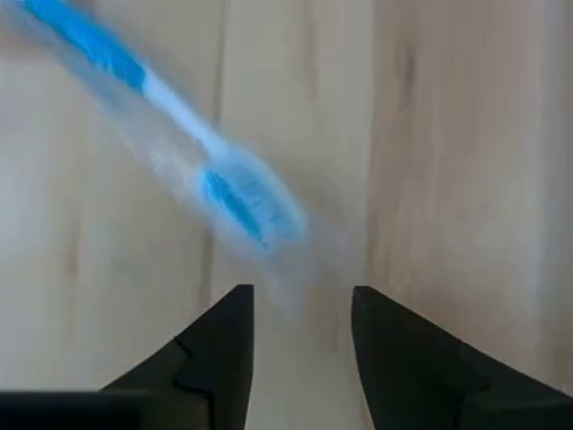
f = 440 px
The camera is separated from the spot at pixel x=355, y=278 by 4.8 inches.
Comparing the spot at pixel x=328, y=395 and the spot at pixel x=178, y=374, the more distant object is the spot at pixel x=328, y=395.
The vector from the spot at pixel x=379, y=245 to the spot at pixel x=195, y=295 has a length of 2.1 inches.
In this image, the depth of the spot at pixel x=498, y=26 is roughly 4.8 inches.
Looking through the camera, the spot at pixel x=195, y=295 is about 5.0 inches away.
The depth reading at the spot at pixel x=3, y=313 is 5.3 inches.
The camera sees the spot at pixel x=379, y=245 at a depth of 4.8 inches.
